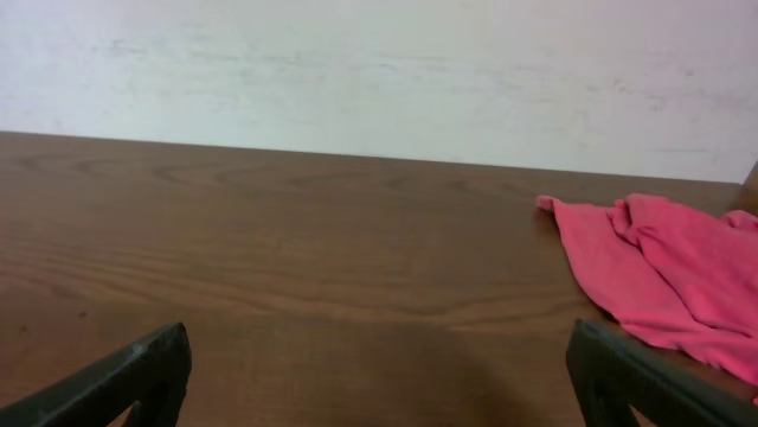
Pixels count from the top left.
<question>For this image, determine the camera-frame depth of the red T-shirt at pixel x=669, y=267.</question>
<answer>396 mm</answer>
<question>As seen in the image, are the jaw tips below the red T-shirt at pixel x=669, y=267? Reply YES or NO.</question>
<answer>YES</answer>
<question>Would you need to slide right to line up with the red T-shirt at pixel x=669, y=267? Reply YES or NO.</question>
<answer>YES</answer>
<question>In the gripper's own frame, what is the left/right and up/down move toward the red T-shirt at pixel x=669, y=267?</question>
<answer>right: 305 mm / down: 146 mm</answer>
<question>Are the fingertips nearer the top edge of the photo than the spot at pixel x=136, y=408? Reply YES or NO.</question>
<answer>YES</answer>
